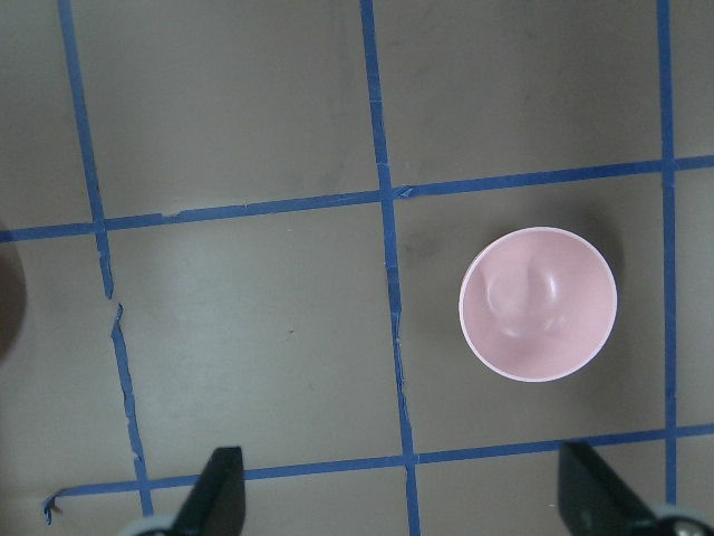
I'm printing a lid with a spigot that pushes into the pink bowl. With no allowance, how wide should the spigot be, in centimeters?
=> 11 centimetres
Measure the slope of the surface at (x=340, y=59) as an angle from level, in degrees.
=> 0°
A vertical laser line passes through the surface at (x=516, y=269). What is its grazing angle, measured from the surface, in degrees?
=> 83°
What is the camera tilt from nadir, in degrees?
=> 8°
